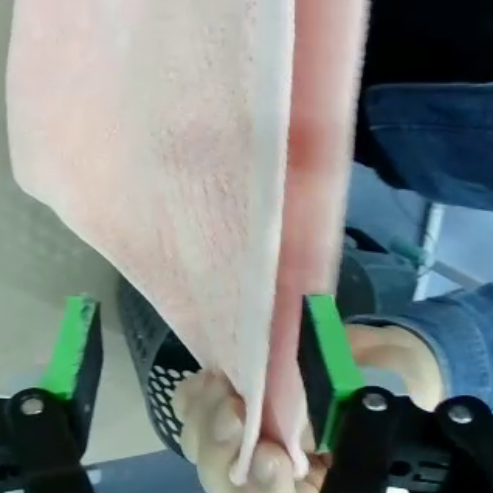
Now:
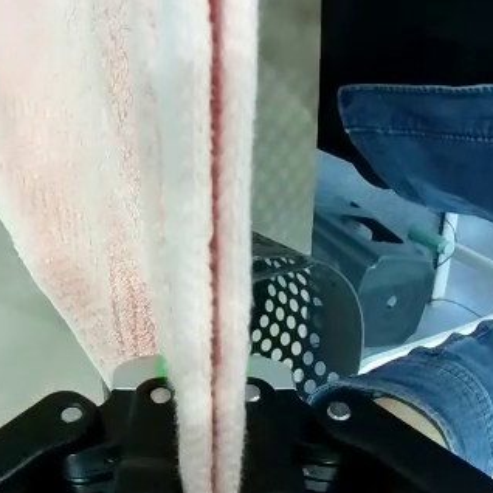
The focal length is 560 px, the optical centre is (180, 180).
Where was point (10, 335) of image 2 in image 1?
[33, 323]
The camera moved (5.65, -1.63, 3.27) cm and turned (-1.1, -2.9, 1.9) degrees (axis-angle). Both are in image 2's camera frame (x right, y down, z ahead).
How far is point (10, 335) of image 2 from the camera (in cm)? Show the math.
Match in image 1: (33, 323)
Lens distortion: too large to triangulate
Depth by eye ≈ 57.8 cm
